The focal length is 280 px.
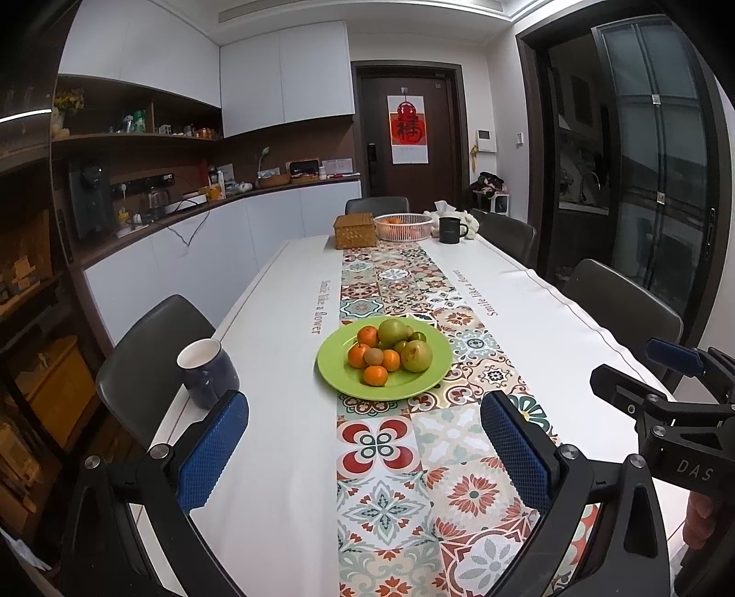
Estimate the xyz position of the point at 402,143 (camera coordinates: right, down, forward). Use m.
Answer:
(0.343, -1.516, 2.198)

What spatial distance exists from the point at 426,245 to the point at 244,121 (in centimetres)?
173.0

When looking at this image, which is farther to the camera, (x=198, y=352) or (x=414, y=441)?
(x=198, y=352)

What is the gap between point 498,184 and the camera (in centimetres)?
201.9

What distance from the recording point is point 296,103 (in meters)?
1.60

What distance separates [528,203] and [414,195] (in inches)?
41.79

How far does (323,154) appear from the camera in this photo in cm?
205.4

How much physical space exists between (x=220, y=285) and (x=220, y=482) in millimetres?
1460

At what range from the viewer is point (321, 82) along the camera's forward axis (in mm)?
1527

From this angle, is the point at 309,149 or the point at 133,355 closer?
the point at 133,355

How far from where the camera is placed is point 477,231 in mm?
1167

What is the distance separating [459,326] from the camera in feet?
1.77

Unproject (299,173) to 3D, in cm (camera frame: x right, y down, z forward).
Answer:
(-52.0, -110.6, 202.3)

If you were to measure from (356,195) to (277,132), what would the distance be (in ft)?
2.98

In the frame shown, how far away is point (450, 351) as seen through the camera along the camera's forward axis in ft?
1.45

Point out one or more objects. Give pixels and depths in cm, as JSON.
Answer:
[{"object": "patterned runner", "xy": [381, 464], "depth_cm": 29.8}, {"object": "dark blue mug", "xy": [208, 372], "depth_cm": 35.5}, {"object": "brown kiwi", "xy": [373, 355], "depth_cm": 41.7}, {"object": "green plate", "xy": [338, 368], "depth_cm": 44.6}]

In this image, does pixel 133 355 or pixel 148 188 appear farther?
pixel 148 188

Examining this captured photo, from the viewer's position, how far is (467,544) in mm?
194
